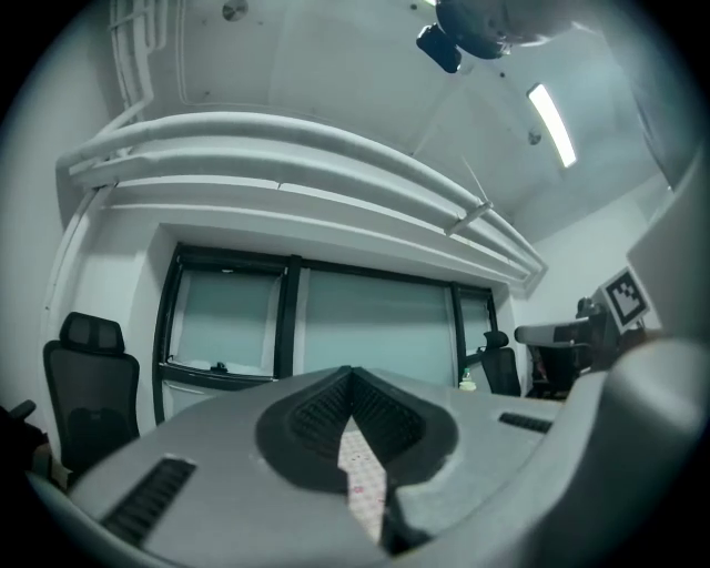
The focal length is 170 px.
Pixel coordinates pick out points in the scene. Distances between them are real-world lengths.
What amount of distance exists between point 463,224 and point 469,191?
5.688ft

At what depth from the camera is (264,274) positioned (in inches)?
43.80

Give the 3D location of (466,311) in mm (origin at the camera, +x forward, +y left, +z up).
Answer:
(1838, -1379, -328)

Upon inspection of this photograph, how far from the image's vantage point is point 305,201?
0.952 meters

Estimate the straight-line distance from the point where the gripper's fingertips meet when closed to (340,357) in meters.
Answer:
1.174

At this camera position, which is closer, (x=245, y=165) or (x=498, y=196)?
(x=245, y=165)

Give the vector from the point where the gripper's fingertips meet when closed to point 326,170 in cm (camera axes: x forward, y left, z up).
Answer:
(64.4, 15.4, 64.1)

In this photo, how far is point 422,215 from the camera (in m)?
1.055

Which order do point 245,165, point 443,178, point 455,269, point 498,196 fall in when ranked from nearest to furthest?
point 245,165, point 443,178, point 455,269, point 498,196

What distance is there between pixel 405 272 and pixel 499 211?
9.128ft

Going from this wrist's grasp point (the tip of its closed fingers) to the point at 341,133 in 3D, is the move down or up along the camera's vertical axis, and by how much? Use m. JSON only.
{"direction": "up", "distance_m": 0.715}

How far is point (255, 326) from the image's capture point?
1.032 meters

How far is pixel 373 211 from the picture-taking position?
3.520 ft

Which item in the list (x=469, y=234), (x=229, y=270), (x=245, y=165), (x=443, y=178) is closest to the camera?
(x=245, y=165)

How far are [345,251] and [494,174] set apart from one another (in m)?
2.593

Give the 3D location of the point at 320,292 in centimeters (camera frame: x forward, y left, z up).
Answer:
(125.9, 26.8, -5.8)

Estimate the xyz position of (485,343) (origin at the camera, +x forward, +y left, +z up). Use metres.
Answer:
(1.857, -1.757, -0.793)

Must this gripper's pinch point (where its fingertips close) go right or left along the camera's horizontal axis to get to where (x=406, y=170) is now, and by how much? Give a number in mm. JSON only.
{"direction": "right", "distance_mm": 253}

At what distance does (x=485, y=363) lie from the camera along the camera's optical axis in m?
1.170

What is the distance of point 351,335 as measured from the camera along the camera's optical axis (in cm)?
125.0

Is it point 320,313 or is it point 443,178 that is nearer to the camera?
point 443,178

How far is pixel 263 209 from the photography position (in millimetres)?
924

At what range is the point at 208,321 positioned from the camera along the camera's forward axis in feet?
3.002

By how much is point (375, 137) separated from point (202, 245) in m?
1.933

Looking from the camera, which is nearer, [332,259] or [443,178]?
[443,178]

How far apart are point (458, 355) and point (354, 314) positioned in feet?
4.066

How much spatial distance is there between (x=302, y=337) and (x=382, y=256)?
82.0cm
